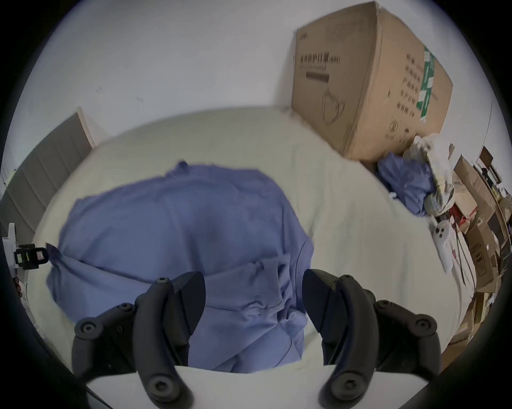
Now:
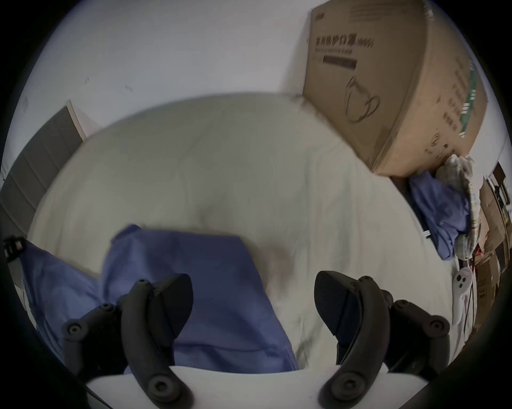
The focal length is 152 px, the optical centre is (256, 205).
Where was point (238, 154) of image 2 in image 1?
[246, 148]
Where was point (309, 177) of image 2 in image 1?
[295, 159]
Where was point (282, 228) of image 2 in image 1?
[279, 184]
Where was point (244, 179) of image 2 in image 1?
[252, 161]
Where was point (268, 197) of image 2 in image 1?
[269, 170]
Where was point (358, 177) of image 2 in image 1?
[330, 160]
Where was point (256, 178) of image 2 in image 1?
[260, 161]
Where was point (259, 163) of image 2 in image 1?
[261, 153]
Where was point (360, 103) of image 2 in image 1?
[332, 109]
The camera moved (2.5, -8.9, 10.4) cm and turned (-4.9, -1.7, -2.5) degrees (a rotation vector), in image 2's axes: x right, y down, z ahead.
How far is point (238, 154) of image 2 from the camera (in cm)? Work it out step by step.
Same point in image 1: (246, 148)
Lens distortion: small
Corrected for the turn = (246, 148) rotated by (4.9, 1.7, 2.5) degrees = (253, 132)
Disparity in y = 132 - 154 = -22 px
Pixels from centre = 132 - 205 = -73 px
Depth = (focal length * move down - pixels from centre * move ahead) / disparity = (152 * (-8.9) - (-73) * 10.4) / (-22) = (-1352.8 - (-759.2)) / (-22) = -593.6 / (-22) = 27.0 cm
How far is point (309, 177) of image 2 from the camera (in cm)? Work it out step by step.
Same point in image 1: (295, 159)
Lens distortion: small
Corrected for the turn = (295, 159) rotated by (4.9, 1.7, 2.5) degrees = (303, 146)
Disparity in y = 146 - 177 = -31 px
Pixels from centre = 146 - 205 = -59 px
Depth = (focal length * move down - pixels from centre * move ahead) / disparity = (152 * (-8.9) - (-59) * 10.4) / (-31) = (-1352.8 - (-613.6)) / (-31) = -739.2 / (-31) = 23.8 cm
